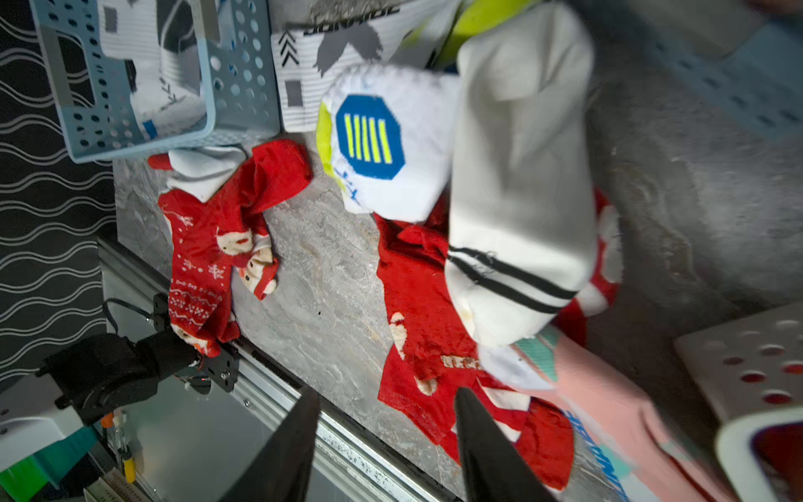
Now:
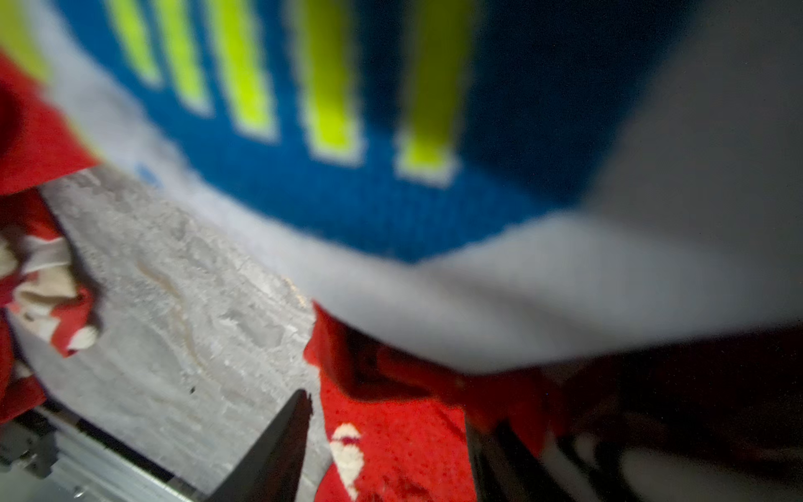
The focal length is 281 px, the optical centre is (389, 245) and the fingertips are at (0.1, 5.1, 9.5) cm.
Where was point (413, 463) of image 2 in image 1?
[431, 330]
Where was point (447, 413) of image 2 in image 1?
[442, 292]
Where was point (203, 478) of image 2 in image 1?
[319, 380]
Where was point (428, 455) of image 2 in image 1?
[437, 322]
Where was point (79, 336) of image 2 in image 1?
[269, 285]
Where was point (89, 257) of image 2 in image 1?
[278, 243]
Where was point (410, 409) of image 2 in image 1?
[425, 295]
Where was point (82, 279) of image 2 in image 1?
[274, 254]
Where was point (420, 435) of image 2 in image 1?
[432, 309]
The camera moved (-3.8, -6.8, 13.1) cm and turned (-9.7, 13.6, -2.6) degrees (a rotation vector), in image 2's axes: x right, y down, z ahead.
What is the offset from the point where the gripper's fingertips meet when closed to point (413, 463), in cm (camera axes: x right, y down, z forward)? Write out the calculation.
In image 1: (431, 330)
Lens distortion: small
Without the rotation = (431, 330) rotated by (9.7, -13.6, 2.6) degrees = (361, 280)
Parallax in y = 280 - 463 = -183 px
Pixels from centre = 280 - 245 = 35 px
Depth = (focal length * move down - pixels from centre * move ahead) / parallax = (281 * (-6.8) - 35 * 13.1) / (-183) = (-1910.8 - 458.5) / (-183) = -2369.3 / (-183) = 12.9 cm
Right of the camera: about 1.1 cm
Down from the camera: about 9.3 cm
Offset = (right, down, depth) - fingertips = (1.1, 9.3, 12.9) - (0.1, 5.1, 9.5) = (1.0, 4.2, 3.4) cm
Between the fingers? no
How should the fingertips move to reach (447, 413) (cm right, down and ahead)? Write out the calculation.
In image 1: (442, 292)
Lens distortion: small
Without the rotation = (442, 292) rotated by (9.7, -13.6, 2.6) degrees = (373, 244)
Parallax in y = 244 - 413 = -169 px
Pixels from centre = 244 - 245 = -1 px
Depth = (focal length * move down - pixels from centre * move ahead) / parallax = (281 * (-6.8) - (-1) * 13.1) / (-169) = (-1910.8 - (-13.1)) / (-169) = -1897.7 / (-169) = 11.2 cm
Right of the camera: about 2.3 cm
Down from the camera: about 6.3 cm
Offset = (right, down, depth) - fingertips = (2.3, 6.3, 11.2) - (0.1, 5.1, 9.5) = (2.2, 1.2, 1.7) cm
Between the fingers? no
